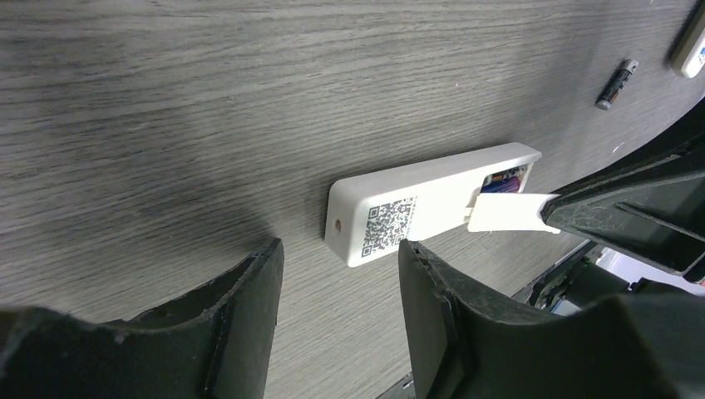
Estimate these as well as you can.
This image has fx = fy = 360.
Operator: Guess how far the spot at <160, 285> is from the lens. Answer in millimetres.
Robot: around 127 millimetres
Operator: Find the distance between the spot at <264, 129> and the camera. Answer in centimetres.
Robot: around 12.4 centimetres
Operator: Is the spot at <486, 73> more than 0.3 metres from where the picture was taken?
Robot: no
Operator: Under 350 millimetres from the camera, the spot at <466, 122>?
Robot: yes
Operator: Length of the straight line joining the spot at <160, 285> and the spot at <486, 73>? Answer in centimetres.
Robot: around 17.9 centimetres
